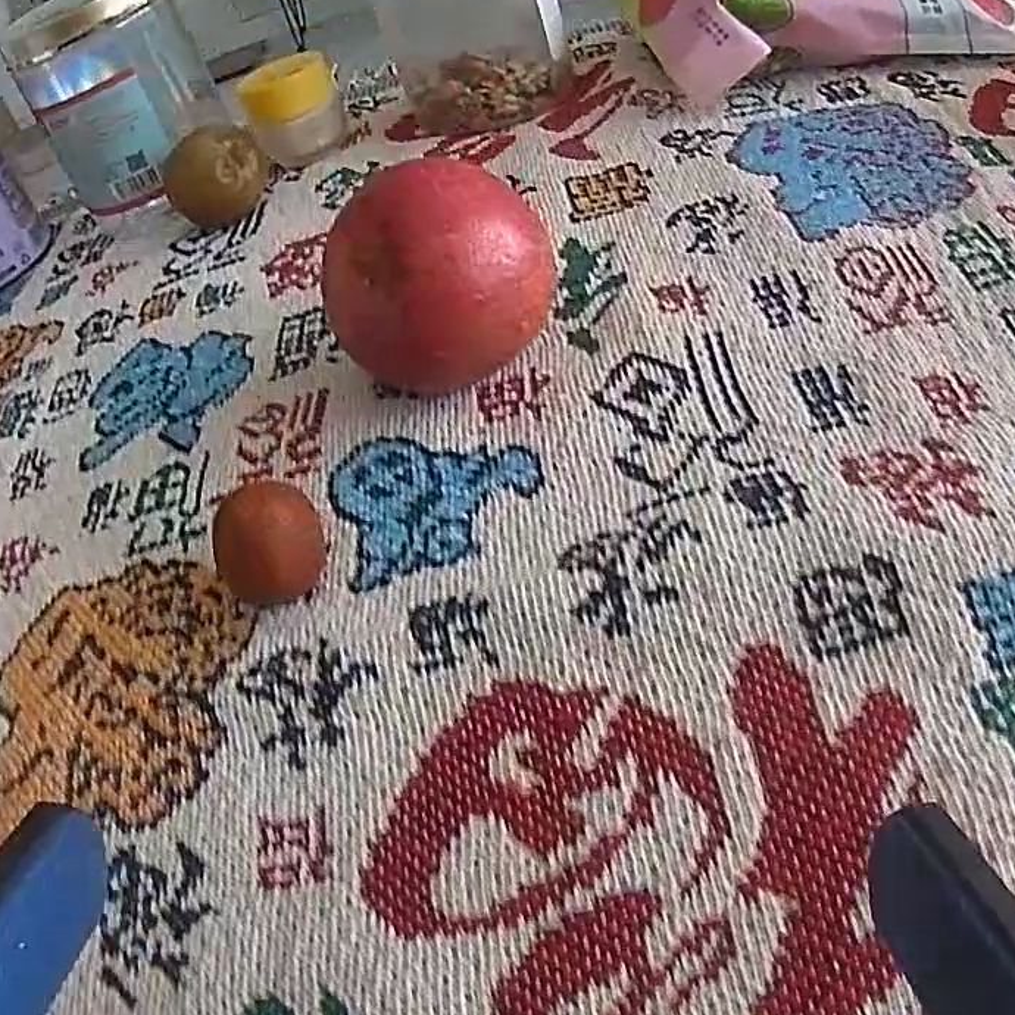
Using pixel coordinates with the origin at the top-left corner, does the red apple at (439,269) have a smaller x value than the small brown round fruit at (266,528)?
No
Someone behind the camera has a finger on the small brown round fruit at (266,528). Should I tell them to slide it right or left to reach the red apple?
Right
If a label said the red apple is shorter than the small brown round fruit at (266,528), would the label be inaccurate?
Yes
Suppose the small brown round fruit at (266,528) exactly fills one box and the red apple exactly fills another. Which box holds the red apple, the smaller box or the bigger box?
The bigger box
